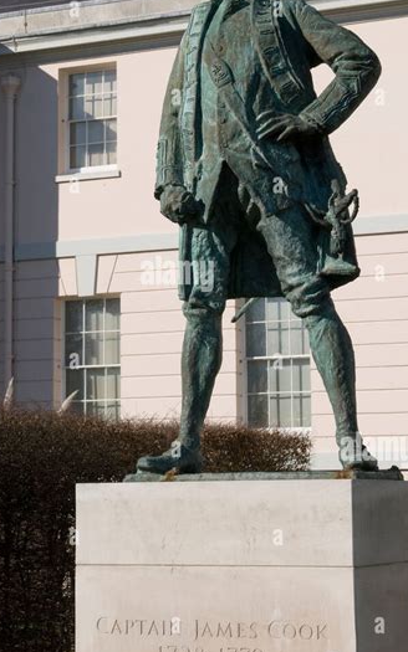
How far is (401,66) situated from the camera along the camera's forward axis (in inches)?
820

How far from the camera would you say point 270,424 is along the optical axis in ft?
70.7

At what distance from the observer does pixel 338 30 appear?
764 cm

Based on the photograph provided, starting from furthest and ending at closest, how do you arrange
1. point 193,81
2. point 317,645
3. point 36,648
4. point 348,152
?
point 348,152 → point 36,648 → point 193,81 → point 317,645

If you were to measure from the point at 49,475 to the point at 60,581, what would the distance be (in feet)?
3.26

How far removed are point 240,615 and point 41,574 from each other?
21.6 ft

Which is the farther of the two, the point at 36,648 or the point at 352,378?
the point at 36,648

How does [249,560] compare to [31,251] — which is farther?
[31,251]

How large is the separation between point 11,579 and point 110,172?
36.4 ft

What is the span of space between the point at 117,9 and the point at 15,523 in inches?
480

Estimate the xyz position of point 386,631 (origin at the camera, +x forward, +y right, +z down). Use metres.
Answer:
(6.75, 0.86, 1.44)

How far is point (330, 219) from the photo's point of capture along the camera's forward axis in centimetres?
739

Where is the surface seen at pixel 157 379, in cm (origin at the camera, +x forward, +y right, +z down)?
(2202, -72, 82)

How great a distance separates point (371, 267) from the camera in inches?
825

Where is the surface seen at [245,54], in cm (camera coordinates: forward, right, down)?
(759, 22, -145)

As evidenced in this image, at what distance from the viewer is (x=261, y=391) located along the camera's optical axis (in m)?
21.7

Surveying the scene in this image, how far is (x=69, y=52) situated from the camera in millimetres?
23259

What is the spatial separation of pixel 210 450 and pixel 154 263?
6.82 meters

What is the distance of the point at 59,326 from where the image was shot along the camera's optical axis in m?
23.1

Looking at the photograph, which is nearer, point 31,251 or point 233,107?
point 233,107

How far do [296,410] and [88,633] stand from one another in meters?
14.5

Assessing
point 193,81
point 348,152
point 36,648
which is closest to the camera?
point 193,81

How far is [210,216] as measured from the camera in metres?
7.58
